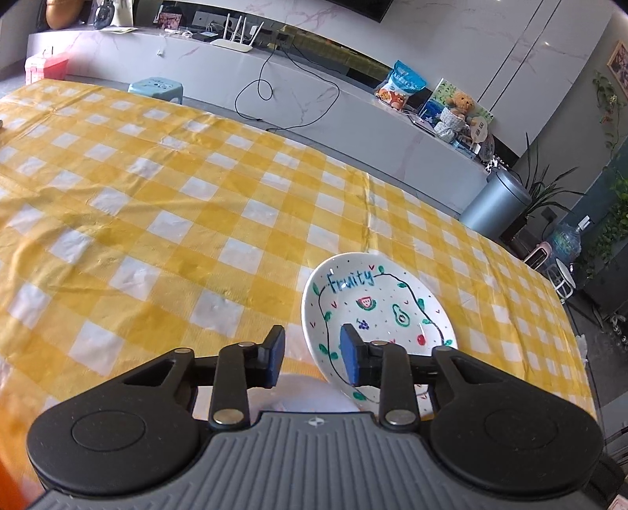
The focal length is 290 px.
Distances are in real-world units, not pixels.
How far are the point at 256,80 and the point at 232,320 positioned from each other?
1354 mm

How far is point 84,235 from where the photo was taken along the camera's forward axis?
174 millimetres

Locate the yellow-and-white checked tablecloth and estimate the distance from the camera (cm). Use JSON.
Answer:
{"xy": [165, 204], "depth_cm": 22.8}

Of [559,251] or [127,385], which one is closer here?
[127,385]

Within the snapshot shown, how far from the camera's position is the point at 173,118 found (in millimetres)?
320

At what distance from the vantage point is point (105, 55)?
99.8 cm

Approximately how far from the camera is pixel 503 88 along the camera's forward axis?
1219 mm

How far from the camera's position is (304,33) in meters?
1.211

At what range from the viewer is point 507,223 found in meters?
1.329

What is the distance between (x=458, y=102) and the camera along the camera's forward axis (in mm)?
1292

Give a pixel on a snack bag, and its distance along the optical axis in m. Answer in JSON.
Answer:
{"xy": [402, 85], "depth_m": 1.305}

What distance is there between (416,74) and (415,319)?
1533 mm

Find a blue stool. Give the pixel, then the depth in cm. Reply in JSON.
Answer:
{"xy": [157, 88], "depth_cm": 90.7}

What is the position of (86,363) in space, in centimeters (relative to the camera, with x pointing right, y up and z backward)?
(-13.5, -6.0, -12.6)

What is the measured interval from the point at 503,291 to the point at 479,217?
1.220 m

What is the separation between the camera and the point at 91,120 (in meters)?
0.257

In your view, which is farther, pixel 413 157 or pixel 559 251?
pixel 559 251

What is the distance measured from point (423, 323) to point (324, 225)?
5.35 inches

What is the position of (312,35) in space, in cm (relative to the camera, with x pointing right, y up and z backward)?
(-1.4, 120.3, -122.0)

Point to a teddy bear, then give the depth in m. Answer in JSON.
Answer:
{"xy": [458, 106], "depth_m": 1.300}

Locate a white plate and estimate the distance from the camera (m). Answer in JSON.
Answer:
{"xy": [376, 310], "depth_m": 0.238}

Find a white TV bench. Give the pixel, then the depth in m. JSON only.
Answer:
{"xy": [314, 94], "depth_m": 1.220}
